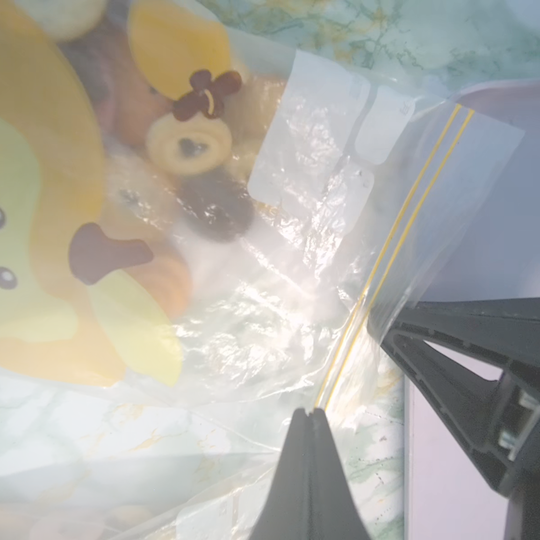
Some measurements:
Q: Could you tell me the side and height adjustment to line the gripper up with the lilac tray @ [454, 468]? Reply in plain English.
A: The in-plane displacement between the gripper axis and the lilac tray @ [454, 468] amounts to 103 millimetres to the right and 126 millimetres down.
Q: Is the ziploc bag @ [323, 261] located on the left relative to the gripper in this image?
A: No.
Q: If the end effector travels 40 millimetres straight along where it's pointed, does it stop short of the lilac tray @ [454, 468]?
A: Yes.
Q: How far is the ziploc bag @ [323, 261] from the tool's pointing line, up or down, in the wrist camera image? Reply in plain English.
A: Aligning the fingers with the ziploc bag @ [323, 261], as seen in the wrist camera, takes a vertical move of 19 millimetres up.
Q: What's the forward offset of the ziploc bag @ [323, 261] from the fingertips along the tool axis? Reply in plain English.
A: The approach depth from the fingertips to the ziploc bag @ [323, 261] is about 67 millimetres.
